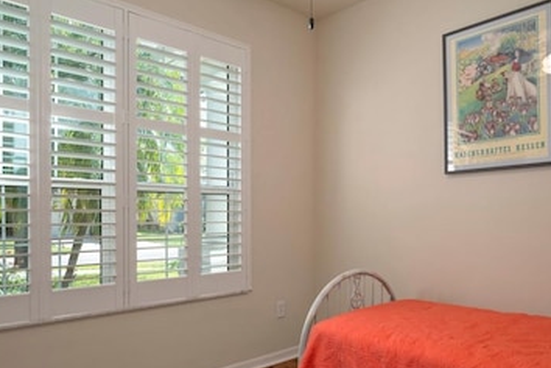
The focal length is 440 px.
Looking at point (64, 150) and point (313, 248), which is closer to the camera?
point (64, 150)

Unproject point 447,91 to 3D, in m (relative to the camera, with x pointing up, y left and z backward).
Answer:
(0.63, -1.18, -3.06)

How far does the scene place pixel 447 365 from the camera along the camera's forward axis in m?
1.86

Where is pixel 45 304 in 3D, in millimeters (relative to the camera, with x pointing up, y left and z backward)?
(-677, 1272, -2468)

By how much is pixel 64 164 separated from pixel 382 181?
2236 mm

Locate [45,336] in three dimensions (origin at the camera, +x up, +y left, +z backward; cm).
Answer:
(-86, 128, -248)

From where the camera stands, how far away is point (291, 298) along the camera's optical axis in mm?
3780

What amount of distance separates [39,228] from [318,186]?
228 centimetres

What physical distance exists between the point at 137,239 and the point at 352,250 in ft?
5.75

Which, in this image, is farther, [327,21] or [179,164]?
[327,21]

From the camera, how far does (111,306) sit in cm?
272

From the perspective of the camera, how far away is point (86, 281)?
2630 millimetres

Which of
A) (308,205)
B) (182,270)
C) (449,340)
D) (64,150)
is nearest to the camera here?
(449,340)

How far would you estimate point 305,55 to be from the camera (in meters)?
4.01

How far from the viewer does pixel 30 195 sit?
2440 mm

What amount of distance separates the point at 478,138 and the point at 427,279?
1.05 metres

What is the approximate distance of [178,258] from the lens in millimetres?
3050

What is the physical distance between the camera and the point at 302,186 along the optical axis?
3928 mm

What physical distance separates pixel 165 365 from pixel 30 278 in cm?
106

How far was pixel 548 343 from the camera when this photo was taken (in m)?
1.95

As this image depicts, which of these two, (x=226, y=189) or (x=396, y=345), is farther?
(x=226, y=189)

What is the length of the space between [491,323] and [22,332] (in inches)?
100

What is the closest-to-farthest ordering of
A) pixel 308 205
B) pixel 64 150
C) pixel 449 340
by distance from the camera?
pixel 449 340, pixel 64 150, pixel 308 205
